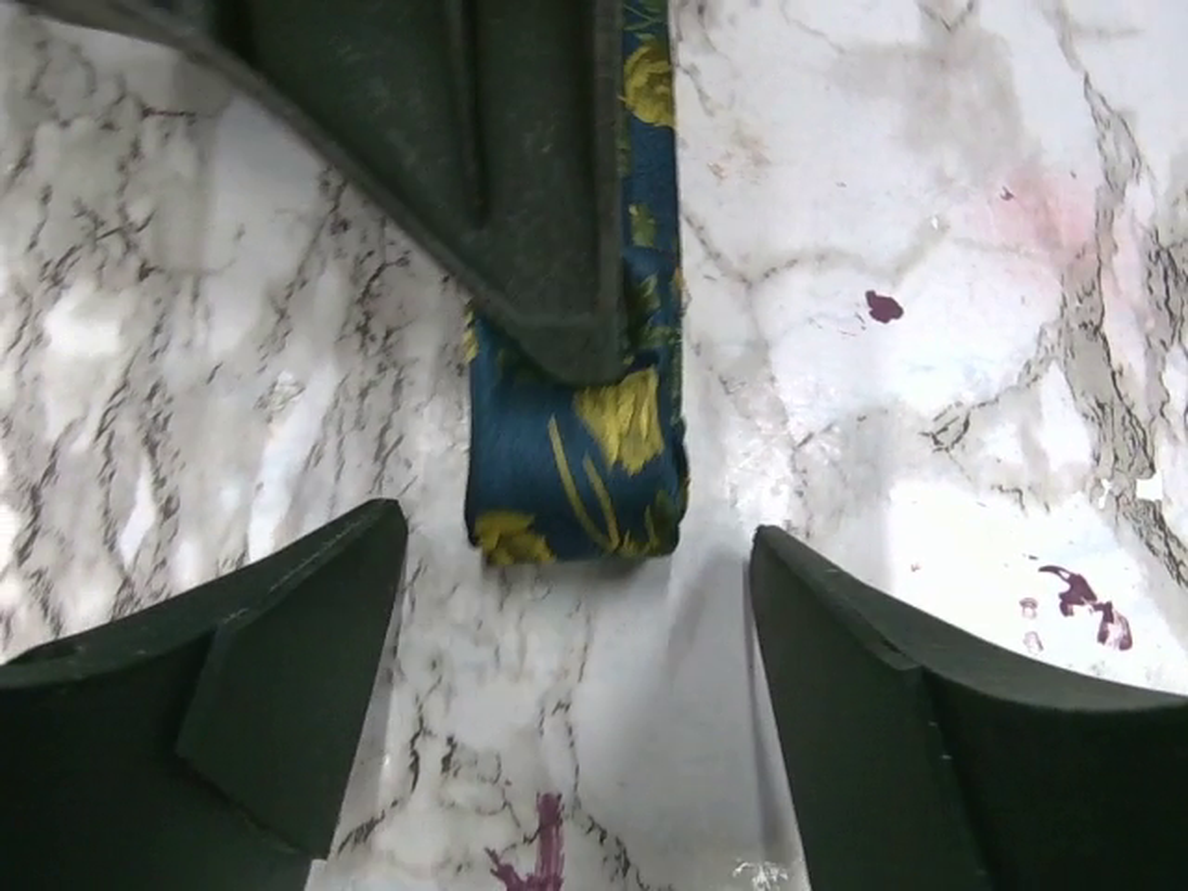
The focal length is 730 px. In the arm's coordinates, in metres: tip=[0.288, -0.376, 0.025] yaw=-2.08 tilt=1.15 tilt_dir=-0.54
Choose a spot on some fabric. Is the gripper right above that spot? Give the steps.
Fabric: at (580, 472)
Going straight down, the gripper lands at: (567, 546)
Gap right in the picture ≈ 0.000 m
Gap up in the picture ≈ 0.009 m
Picture right, in the arm's axes = (cos(yaw), sin(yaw)) = (cos(-2.08), sin(-2.08)) = (-0.487, -0.873)
Picture up, in the arm's axes = (-sin(yaw), cos(yaw)) = (0.873, -0.487)
Move = gap right × picture right + gap up × picture up = 0.000 × (-0.487, -0.873) + 0.009 × (0.873, -0.487) = (0.008, -0.004) m
New position = tip + move = (0.288, -0.376) + (0.008, -0.004) = (0.296, -0.380) m
Distance to move = √(0.008² + (-0.004)²) = 0.009 m
Lined up (within 0.02 m)? 0.009 < 0.02, so yes
